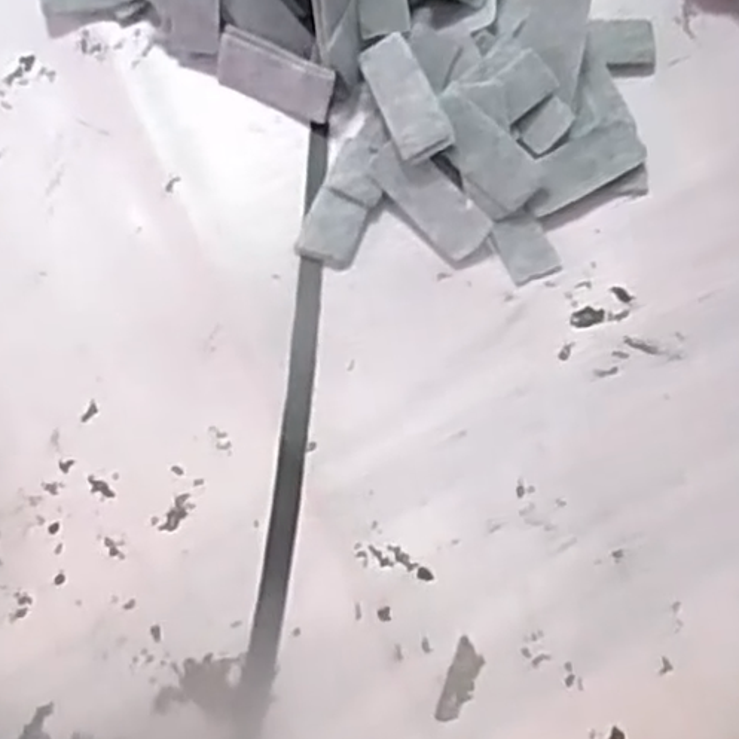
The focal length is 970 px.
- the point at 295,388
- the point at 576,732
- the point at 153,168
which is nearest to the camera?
the point at 576,732

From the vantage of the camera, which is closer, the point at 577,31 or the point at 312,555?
the point at 312,555

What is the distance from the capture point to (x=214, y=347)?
1.071ft

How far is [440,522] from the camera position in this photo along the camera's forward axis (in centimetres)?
30.5

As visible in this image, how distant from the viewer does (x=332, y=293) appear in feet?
1.092

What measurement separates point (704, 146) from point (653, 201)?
3.1cm

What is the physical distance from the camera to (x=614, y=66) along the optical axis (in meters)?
0.362

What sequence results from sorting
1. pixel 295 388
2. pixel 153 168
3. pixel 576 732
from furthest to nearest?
pixel 153 168 → pixel 295 388 → pixel 576 732

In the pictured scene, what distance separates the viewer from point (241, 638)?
29.4 centimetres

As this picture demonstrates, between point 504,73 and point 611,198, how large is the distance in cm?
5.8

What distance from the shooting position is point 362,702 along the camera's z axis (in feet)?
0.938

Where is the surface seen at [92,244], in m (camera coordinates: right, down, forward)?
(-0.097, -0.044, 0.341)

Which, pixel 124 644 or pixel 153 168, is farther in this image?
pixel 153 168

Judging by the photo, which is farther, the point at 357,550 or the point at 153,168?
the point at 153,168

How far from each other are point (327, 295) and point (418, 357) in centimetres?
3.8

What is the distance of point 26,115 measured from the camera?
14.14 inches

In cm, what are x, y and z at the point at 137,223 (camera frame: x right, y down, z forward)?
(-8.2, -5.1, 34.3)

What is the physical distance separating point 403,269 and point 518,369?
0.052 metres

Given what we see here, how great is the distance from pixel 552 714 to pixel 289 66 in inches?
9.18

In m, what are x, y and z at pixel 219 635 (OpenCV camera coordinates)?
(-0.046, 0.081, 0.294)

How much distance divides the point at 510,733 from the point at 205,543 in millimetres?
109

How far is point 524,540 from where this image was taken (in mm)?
302

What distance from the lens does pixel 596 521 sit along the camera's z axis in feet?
1.000
